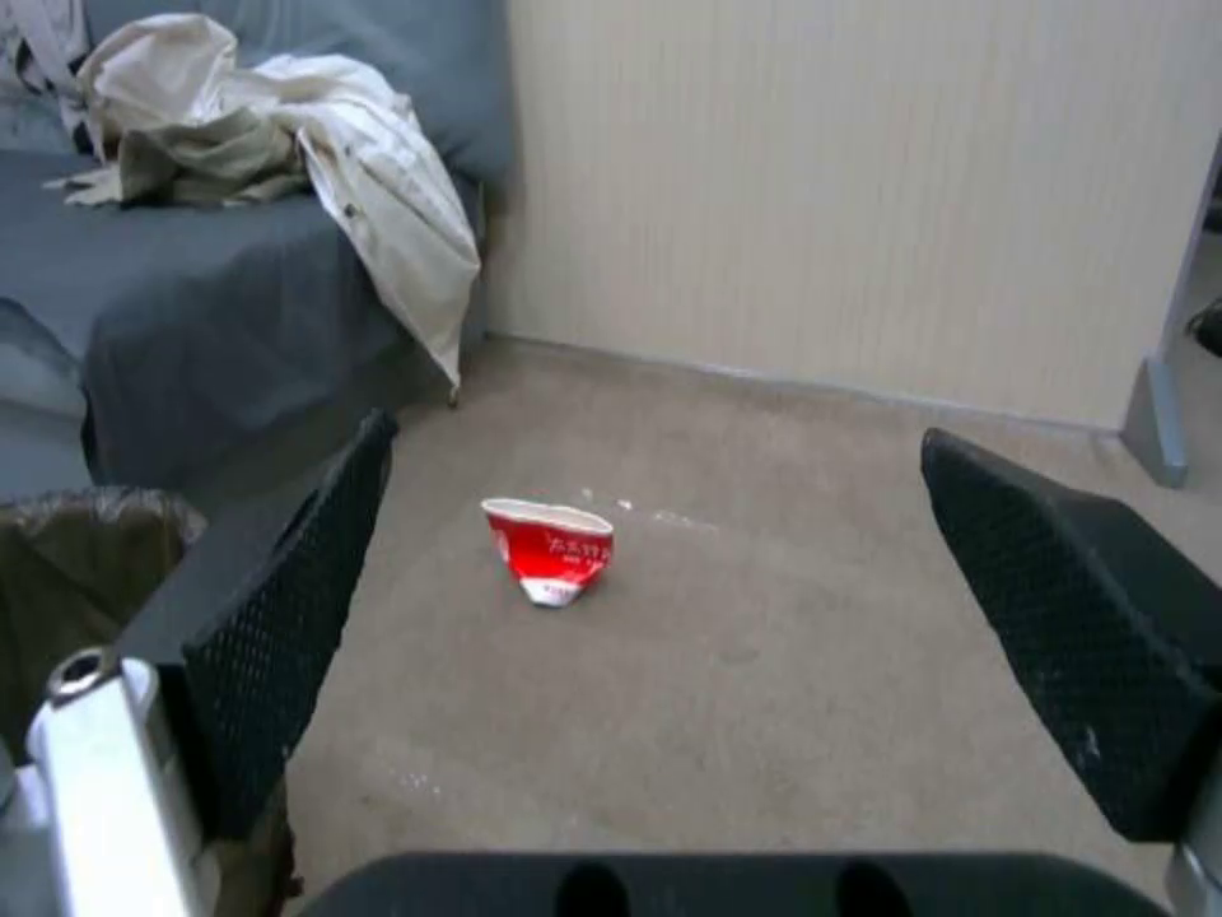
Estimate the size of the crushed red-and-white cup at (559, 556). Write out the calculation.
Physical size ≈ 12.9 cm
Edge pixels: (498, 548), (607, 563)
Apparent size = √((607 − 498)² + (563 − 548)²) = 110 px
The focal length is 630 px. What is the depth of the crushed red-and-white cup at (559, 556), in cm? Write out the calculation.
Distance from the camera = focal length × physical size ÷ apparent size = 630 × 12.9 ÷ 110 = 73.9 cm
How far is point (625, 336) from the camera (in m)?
1.254
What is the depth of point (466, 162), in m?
1.119
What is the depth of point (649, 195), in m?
1.150
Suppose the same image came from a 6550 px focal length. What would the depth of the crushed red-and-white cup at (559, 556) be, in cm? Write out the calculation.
Distance from the camera = focal length × physical size ÷ apparent size = 6550 × 12.9 ÷ 110 = 768.1 cm
